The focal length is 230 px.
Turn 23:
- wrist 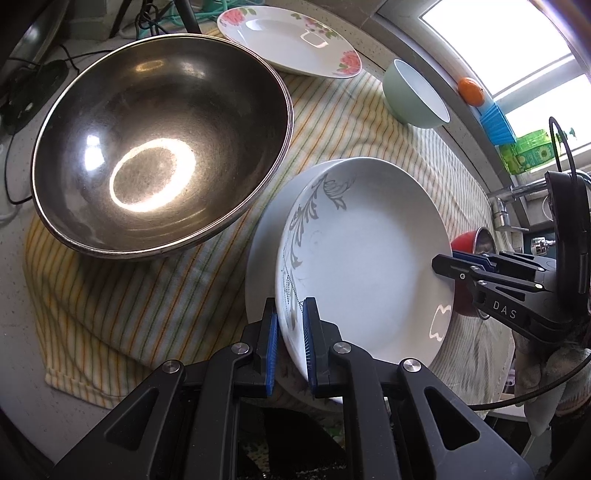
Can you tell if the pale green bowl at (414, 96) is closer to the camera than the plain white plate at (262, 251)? nope
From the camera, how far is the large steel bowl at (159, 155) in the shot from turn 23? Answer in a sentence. From the lens, the large steel bowl at (159, 155) in the shot from turn 23 is about 12.7 centimeters away.
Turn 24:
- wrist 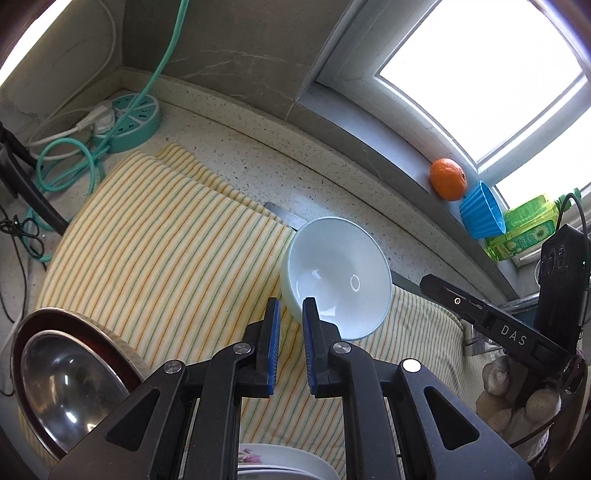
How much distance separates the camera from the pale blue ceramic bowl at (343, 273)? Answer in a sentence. In this image, the depth of the pale blue ceramic bowl at (343, 273) is roughly 22.0 centimeters.
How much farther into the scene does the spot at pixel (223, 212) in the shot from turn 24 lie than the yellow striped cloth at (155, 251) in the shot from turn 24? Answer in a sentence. Depth-wise, the spot at pixel (223, 212) in the shot from turn 24 exceeds the yellow striped cloth at (155, 251) in the shot from turn 24 by 4.3 centimeters.
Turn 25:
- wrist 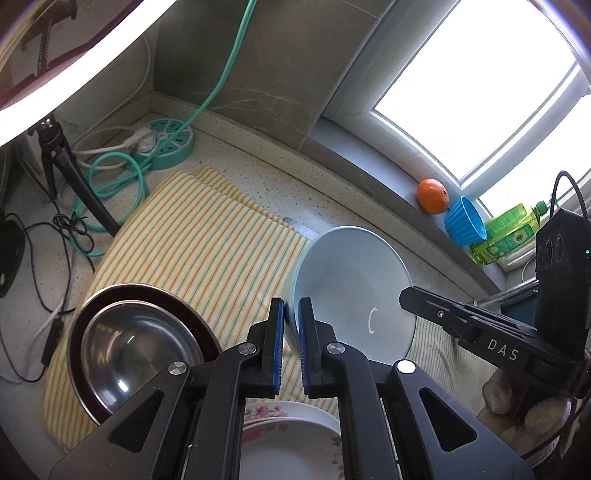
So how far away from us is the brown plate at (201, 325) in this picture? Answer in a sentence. The distance from the camera to the brown plate at (201, 325) is 15.9 centimeters.
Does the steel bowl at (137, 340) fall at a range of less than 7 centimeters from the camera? nope
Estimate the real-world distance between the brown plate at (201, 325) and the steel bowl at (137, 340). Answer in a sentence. In the real scene, the brown plate at (201, 325) and the steel bowl at (137, 340) are separated by 6.8 centimeters, point to point.
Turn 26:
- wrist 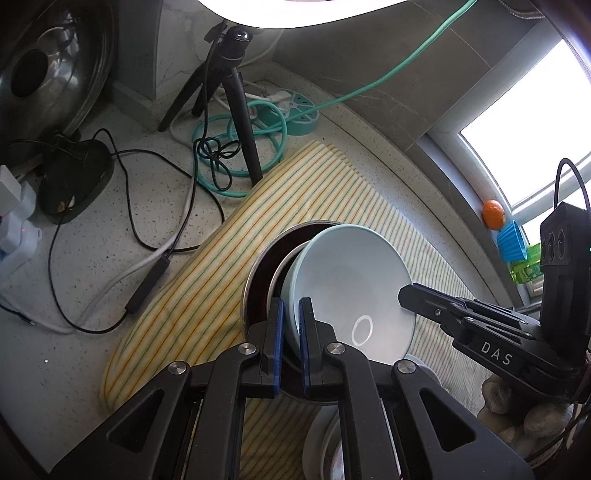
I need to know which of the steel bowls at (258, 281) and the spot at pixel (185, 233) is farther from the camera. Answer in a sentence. From the camera's viewpoint, the farther of the steel bowls at (258, 281) and the spot at pixel (185, 233) is the spot at pixel (185, 233).
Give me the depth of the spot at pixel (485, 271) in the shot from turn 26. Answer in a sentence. From where the picture was taken, the spot at pixel (485, 271) in the shot from turn 26 is about 45.0 centimeters away.
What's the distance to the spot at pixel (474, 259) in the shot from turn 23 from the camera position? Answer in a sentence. Measured from the camera, the spot at pixel (474, 259) in the shot from turn 23 is 16.0 centimeters away.
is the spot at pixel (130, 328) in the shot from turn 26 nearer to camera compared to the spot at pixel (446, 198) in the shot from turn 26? yep
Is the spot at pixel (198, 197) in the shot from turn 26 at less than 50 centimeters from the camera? yep
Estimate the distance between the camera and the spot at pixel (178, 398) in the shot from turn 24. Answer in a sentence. The spot at pixel (178, 398) in the shot from turn 24 has a depth from the camera of 5.3 centimeters.
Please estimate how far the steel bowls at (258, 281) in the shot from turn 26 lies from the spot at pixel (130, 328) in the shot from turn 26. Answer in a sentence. The distance of the steel bowls at (258, 281) in the shot from turn 26 from the spot at pixel (130, 328) in the shot from turn 26 is about 13.9 centimeters.
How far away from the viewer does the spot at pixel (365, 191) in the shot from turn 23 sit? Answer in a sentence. The spot at pixel (365, 191) in the shot from turn 23 has a depth from the camera of 16.5 centimeters.
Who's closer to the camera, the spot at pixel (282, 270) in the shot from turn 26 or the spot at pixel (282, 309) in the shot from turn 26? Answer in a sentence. When the spot at pixel (282, 270) in the shot from turn 26 and the spot at pixel (282, 309) in the shot from turn 26 are compared by distance to the camera, the closer is the spot at pixel (282, 309) in the shot from turn 26.
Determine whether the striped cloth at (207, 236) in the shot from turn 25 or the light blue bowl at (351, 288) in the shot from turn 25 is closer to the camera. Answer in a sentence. When the striped cloth at (207, 236) in the shot from turn 25 and the light blue bowl at (351, 288) in the shot from turn 25 are compared by distance to the camera, the closer is the light blue bowl.
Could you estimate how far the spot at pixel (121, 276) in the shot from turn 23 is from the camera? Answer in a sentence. Measured from the camera, the spot at pixel (121, 276) in the shot from turn 23 is 12.3 centimeters away.
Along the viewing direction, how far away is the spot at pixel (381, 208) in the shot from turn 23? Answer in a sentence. The camera is separated from the spot at pixel (381, 208) in the shot from turn 23 by 17.6 centimeters.
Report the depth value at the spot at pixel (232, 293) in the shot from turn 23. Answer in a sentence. Relative to the camera, the spot at pixel (232, 293) in the shot from turn 23 sits at a depth of 14.9 centimeters.
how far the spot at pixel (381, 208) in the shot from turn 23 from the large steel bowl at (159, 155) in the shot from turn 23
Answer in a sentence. In the real scene, the spot at pixel (381, 208) in the shot from turn 23 and the large steel bowl at (159, 155) in the shot from turn 23 are separated by 17.3 centimeters, point to point.
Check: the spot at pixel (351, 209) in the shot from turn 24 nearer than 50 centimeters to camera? yep
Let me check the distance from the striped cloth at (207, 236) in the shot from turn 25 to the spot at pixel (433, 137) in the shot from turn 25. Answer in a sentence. The actual distance between the striped cloth at (207, 236) in the shot from turn 25 and the spot at pixel (433, 137) in the shot from turn 25 is close to 49.4 centimeters.
